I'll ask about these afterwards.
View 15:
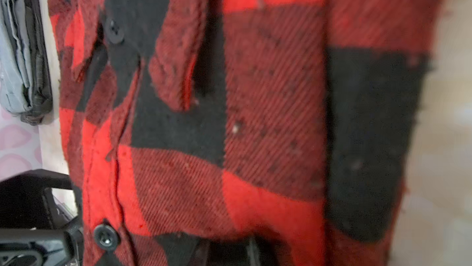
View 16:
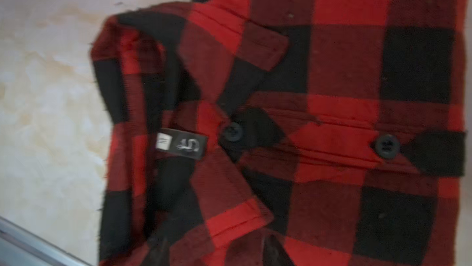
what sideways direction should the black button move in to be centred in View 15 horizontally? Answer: right
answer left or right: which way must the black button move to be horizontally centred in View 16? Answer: left
